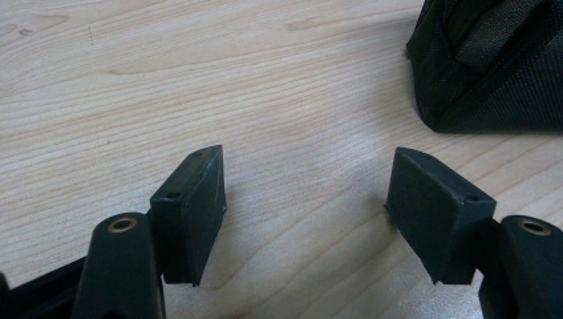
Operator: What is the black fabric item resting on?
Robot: The black fabric item is resting on a light wood-grain surface.
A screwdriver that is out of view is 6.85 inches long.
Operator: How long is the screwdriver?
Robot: The screwdriver is 6.85 inches long.
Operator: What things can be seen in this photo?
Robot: The photo shows two dark gripper fingers, a black fabric item and a pale wood-grain surface.
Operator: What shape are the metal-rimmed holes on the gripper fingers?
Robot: Round
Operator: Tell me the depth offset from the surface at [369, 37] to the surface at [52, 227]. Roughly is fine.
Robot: -48 millimeters
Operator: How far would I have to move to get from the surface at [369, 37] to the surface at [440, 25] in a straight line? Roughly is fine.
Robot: 49 millimeters
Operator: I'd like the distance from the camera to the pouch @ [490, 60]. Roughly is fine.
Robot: 91 millimeters
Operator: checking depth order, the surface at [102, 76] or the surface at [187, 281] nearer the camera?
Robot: the surface at [187, 281]
